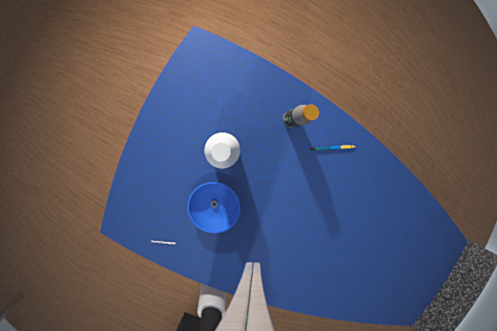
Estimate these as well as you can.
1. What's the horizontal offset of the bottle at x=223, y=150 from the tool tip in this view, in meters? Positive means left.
+0.062
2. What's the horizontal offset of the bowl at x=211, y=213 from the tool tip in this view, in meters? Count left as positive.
+0.135
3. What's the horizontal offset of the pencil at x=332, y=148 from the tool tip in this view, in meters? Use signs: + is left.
-0.172
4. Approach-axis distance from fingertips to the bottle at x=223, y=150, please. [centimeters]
20.2
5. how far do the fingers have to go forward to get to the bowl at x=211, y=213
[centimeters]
33.2
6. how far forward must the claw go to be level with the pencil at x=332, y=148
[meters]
0.410
